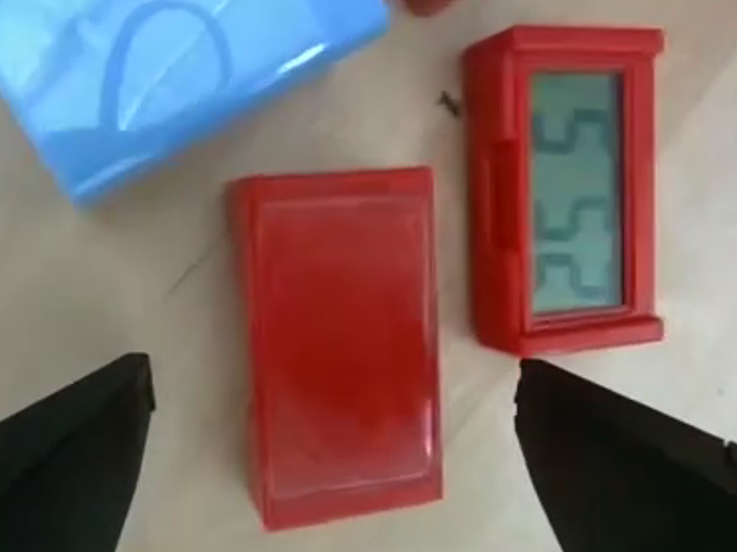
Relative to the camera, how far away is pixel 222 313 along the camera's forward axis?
0.389 ft

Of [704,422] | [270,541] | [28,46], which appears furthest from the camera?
[704,422]

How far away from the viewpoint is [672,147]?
15.9cm

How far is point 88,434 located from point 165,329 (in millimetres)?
40

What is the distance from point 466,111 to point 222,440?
0.082m

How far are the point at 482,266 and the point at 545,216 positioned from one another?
1.6 centimetres

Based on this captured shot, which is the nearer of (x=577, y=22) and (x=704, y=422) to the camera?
(x=577, y=22)

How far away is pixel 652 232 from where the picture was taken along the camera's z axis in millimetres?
143

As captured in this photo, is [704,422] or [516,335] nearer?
[516,335]

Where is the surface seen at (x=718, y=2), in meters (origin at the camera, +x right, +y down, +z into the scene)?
(0.080, -0.063, 0.161)

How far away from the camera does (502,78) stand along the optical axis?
0.125 meters

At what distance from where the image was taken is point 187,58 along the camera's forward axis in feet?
0.279

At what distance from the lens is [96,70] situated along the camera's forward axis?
0.263ft

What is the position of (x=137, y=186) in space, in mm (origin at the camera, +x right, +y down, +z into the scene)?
(-41, -16, 110)

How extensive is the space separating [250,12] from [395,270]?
50 mm

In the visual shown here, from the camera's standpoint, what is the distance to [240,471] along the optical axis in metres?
0.123

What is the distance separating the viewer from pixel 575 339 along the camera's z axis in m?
0.135

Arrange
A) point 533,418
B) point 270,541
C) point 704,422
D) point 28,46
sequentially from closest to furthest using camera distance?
point 28,46, point 533,418, point 270,541, point 704,422

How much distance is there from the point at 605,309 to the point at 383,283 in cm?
5.2

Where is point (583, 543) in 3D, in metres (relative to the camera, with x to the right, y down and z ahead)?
(0.028, 0.036, 0.091)

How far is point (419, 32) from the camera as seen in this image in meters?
0.130

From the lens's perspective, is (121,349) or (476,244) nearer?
(121,349)

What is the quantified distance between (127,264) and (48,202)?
0.057 ft
